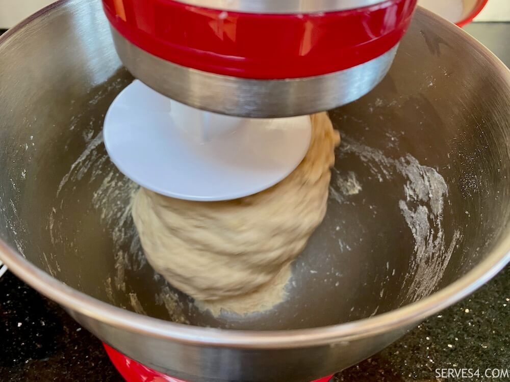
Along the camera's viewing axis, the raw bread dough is 0.37 metres out.
